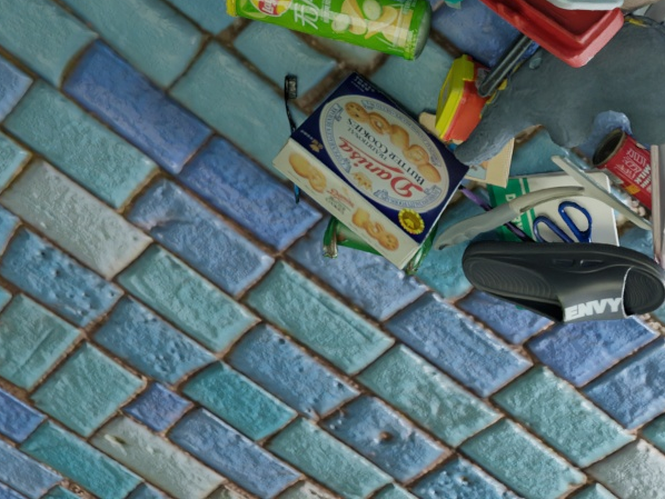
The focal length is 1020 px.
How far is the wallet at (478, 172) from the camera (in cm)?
121.7
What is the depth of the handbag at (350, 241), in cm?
124.2
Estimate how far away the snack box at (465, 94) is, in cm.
114.9
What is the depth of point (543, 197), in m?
1.173
